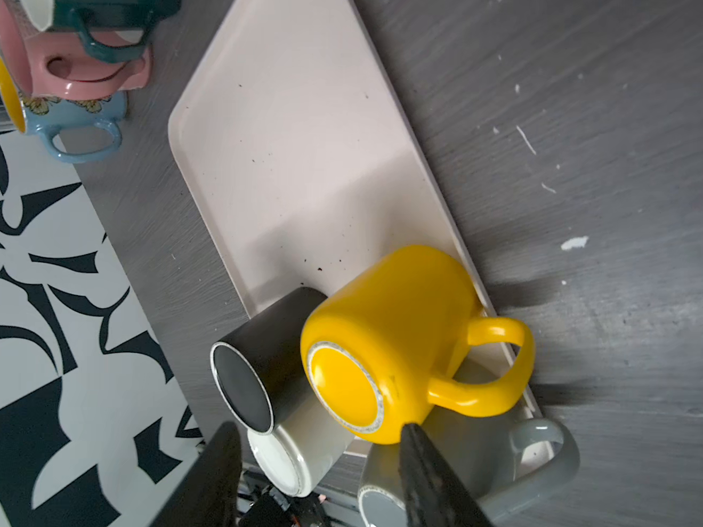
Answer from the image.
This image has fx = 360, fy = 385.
**Fingertips: closer than 300 millimetres to the grey mug? Answer yes or no.**
Yes

**Is the gripper lined up with the handle near <476, 399> to within 40 millimetres? Answer yes or no.**
No

**Would a 110 millimetres advance of the TCP along its approach vector fall short of the handle near <476, 399>? Answer yes or no.**
No

